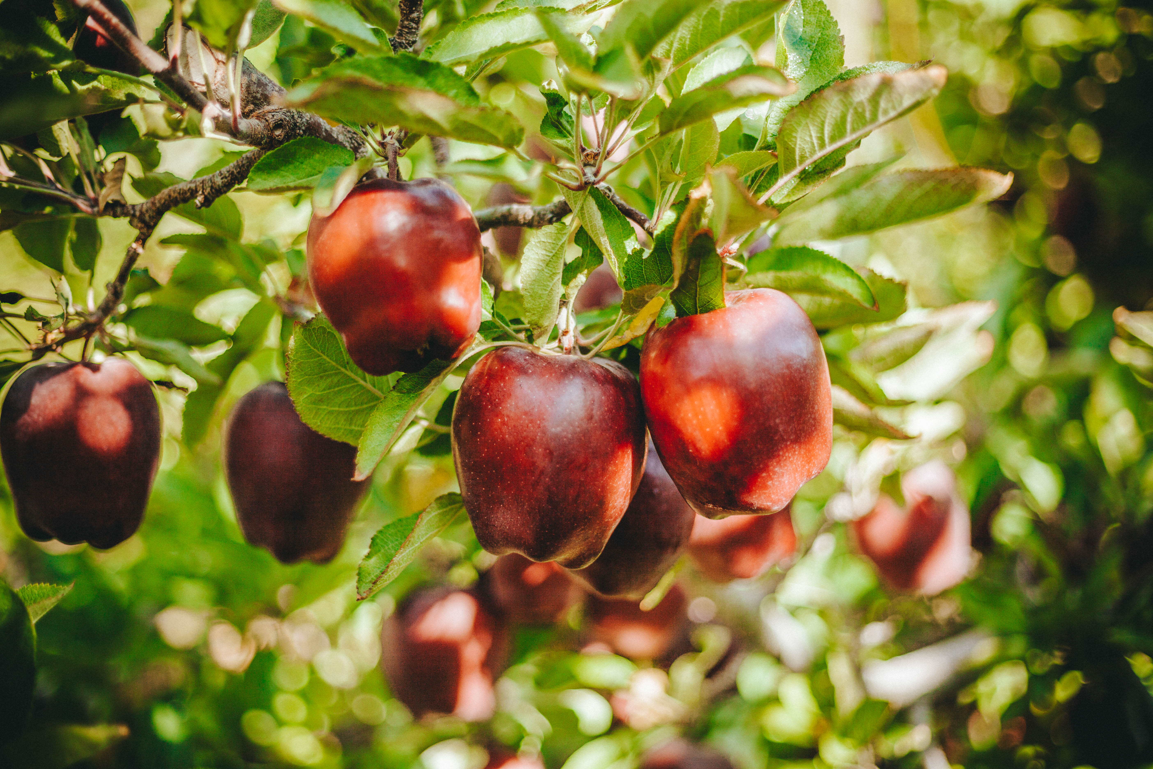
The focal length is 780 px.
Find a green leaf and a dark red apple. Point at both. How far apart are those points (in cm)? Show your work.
Green leaf: at (406, 99), depth ≈ 25.3 cm
Dark red apple: at (738, 404), depth ≈ 30.0 cm
Difference across the image ≈ 15.5 cm
Depth difference = 30.0 − 25.3 = 4.7 cm
Distance = √(difference across the image² + depth difference²) = √(15.5² + 4.7²) = 16.2 cm
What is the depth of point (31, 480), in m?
0.389
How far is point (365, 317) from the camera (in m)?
0.293
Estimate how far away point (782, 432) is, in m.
0.304
